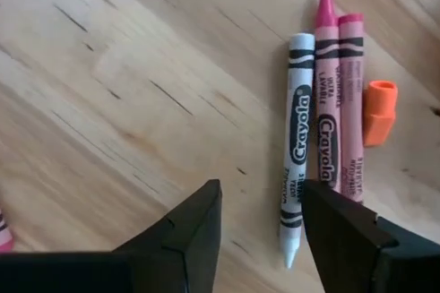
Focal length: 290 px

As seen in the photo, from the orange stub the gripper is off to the left.
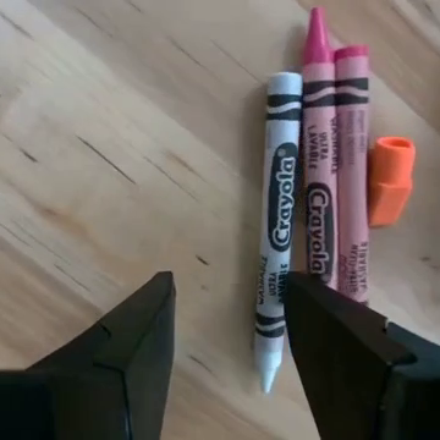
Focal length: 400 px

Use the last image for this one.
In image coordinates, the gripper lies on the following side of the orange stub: left.
